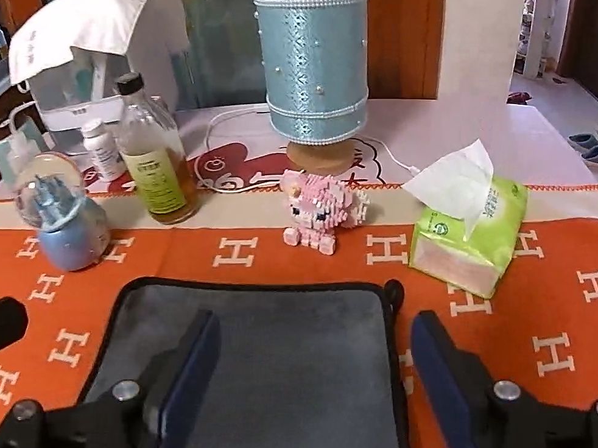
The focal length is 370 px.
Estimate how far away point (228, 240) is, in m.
0.446
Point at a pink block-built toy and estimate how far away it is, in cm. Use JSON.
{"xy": [321, 204], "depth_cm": 38.8}
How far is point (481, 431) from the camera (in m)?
0.071
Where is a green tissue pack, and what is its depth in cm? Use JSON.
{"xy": [474, 265], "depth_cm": 34.0}
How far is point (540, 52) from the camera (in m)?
2.379
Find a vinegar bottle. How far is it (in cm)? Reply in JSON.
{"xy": [149, 141], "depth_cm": 38.6}
